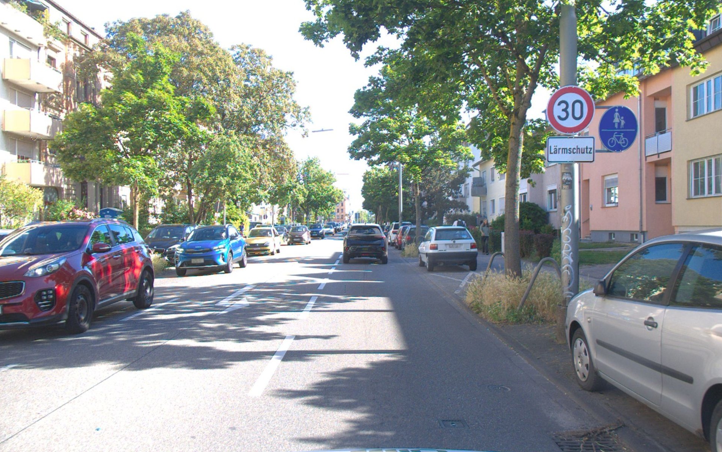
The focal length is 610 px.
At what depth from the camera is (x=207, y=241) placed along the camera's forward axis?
1974cm

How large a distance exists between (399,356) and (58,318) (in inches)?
194

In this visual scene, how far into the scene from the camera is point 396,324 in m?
9.40

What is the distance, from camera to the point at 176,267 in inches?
931

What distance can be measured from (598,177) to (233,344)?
3129cm

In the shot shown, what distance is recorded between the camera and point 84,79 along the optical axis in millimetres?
38554

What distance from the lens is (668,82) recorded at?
2701 centimetres

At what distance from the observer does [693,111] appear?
25.1 meters

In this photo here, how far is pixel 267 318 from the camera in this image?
983cm

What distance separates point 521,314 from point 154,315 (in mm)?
6017

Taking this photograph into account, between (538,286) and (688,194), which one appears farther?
(688,194)

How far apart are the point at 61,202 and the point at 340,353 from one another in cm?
3354

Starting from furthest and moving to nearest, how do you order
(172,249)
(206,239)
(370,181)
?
(370,181)
(172,249)
(206,239)

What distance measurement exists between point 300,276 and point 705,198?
16.8 m

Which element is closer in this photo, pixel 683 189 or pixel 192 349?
pixel 192 349

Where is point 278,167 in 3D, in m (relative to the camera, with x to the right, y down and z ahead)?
(-6.66, -4.45, 49.06)

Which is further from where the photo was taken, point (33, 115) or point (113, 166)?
point (33, 115)

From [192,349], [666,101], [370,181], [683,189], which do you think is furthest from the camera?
[370,181]

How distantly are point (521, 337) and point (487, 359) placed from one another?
4.96ft

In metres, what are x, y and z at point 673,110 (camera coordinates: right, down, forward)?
(13.56, -4.75, 26.26)

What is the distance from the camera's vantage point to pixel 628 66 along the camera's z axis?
11531 millimetres

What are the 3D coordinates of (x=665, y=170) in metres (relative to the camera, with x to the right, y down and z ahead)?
(14.61, -2.53, 29.07)

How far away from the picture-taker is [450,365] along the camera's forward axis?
670 cm
